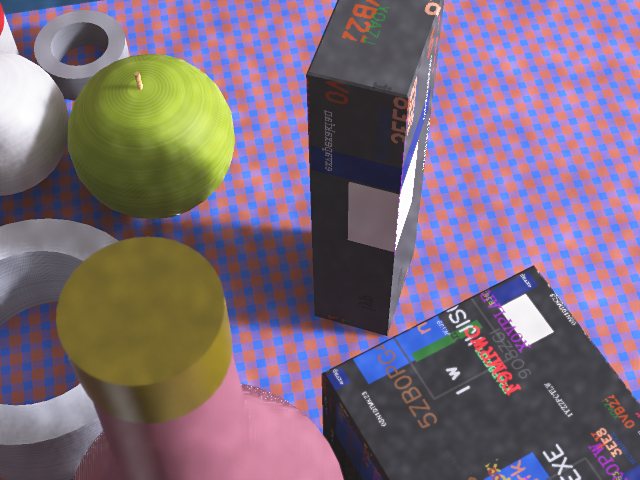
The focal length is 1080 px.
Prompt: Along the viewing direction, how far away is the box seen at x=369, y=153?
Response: 404 millimeters

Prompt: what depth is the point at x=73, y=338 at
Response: 190 millimeters

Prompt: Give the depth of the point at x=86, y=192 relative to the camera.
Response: 571 millimeters

